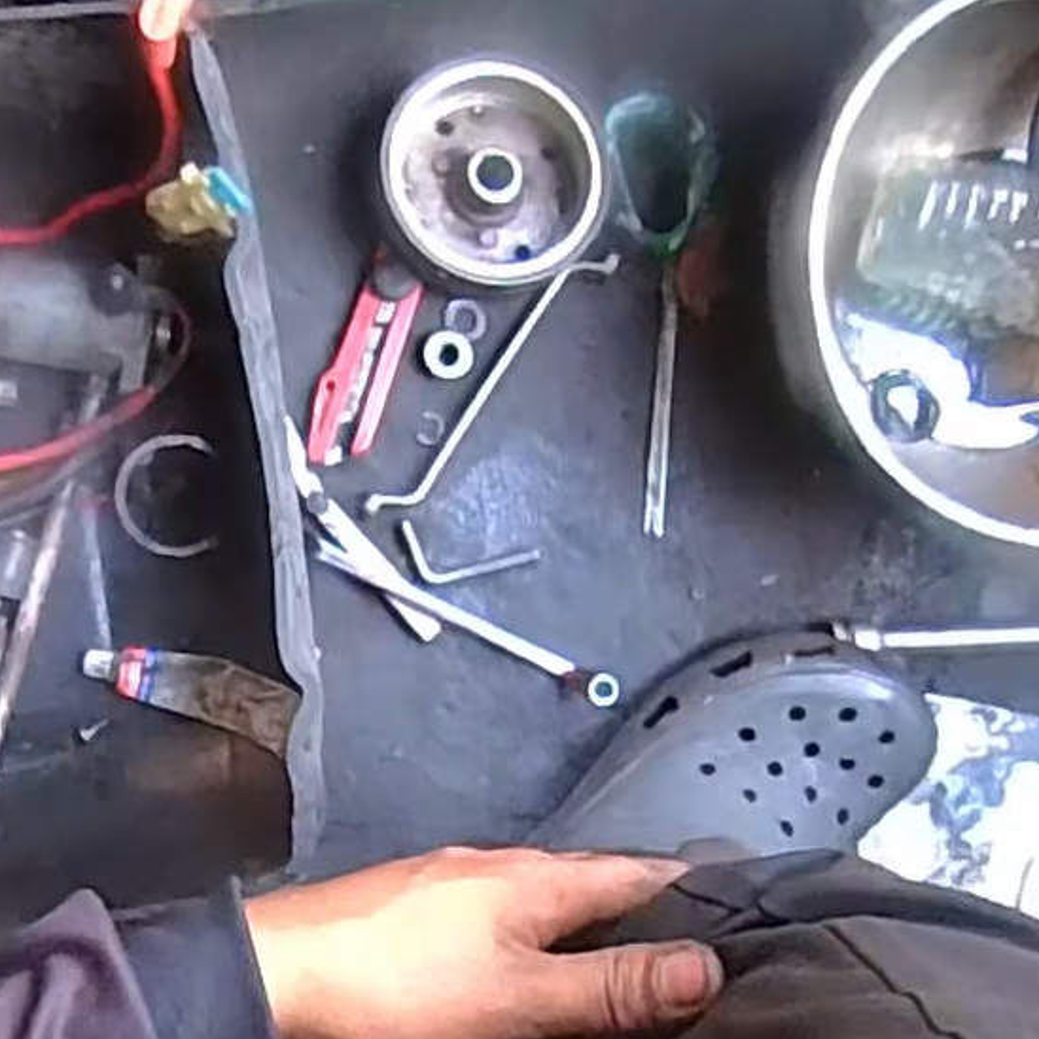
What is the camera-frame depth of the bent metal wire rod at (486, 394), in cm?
62.5
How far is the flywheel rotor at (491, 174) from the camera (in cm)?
60.1
